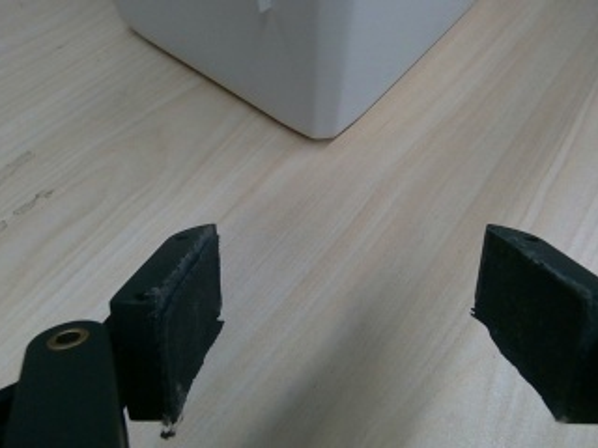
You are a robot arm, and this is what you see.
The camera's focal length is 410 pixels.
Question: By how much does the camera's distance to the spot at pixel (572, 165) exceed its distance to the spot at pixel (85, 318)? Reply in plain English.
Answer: Behind the spot at pixel (85, 318), at a greater camera distance, sits the spot at pixel (572, 165), by 0.034 m.

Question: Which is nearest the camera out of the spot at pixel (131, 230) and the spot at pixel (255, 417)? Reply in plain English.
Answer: Of the spot at pixel (131, 230) and the spot at pixel (255, 417), the one in front from the camera's view is the spot at pixel (255, 417).

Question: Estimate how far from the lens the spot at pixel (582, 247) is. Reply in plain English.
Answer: Along the camera's viewing axis, the spot at pixel (582, 247) is 0.175 m out.

